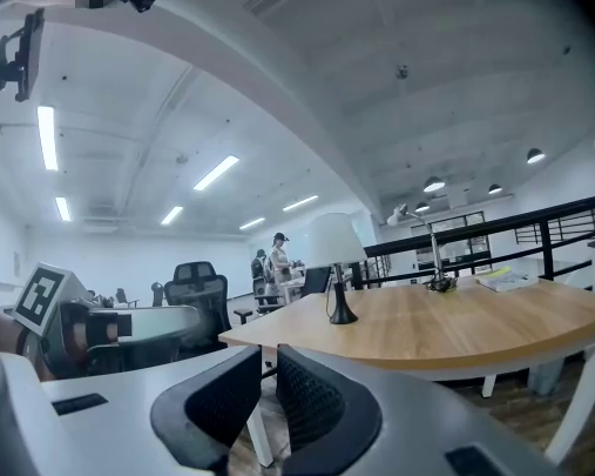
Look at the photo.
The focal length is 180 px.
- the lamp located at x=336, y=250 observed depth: 0.6 meters.
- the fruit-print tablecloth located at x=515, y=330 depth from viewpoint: Not in this picture.
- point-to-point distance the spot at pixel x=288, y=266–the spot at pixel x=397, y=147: 4.1 meters.
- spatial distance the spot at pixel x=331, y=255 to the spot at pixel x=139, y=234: 6.4 meters.
